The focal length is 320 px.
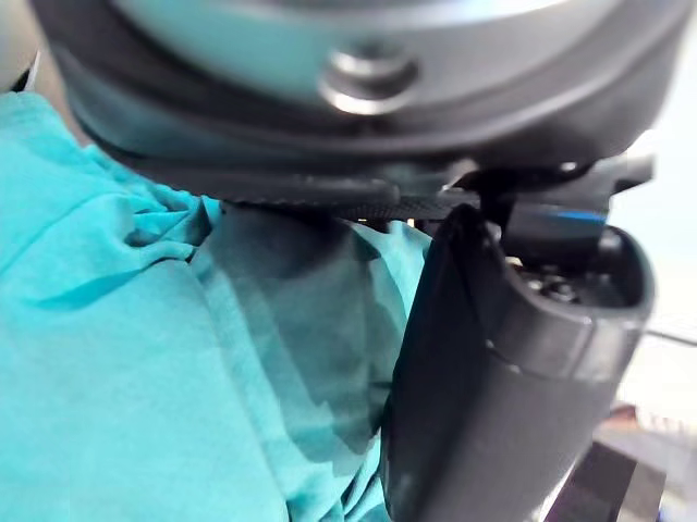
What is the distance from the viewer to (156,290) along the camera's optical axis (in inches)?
2.93

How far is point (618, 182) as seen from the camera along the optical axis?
5.3cm

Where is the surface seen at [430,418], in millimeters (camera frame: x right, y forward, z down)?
(13, 63, 27)

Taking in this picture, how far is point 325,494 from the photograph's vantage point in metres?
0.085

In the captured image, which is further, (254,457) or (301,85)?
(254,457)

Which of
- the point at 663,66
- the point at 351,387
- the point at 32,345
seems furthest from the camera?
the point at 351,387

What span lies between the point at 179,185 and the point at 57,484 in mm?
59

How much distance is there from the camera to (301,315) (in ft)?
0.277

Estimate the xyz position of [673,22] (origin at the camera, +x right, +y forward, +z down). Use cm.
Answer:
(3.6, 3.6, -3.0)

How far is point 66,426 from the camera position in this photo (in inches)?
2.39

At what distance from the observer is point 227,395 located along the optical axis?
0.241ft

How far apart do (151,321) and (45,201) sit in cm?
3.9

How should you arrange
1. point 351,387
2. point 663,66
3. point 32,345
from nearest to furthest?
point 663,66 < point 32,345 < point 351,387

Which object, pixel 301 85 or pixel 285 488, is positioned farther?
pixel 285 488

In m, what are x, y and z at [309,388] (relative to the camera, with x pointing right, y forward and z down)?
(-0.013, 0.082, 0.028)

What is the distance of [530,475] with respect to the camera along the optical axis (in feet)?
0.188

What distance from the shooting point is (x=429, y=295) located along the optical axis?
67mm

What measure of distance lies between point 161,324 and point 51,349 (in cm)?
1.9

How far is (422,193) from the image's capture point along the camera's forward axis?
62 millimetres

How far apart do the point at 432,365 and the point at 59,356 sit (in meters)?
0.074

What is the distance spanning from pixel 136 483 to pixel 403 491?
55mm

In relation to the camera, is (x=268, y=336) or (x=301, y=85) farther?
(x=268, y=336)

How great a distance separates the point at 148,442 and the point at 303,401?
0.032 m
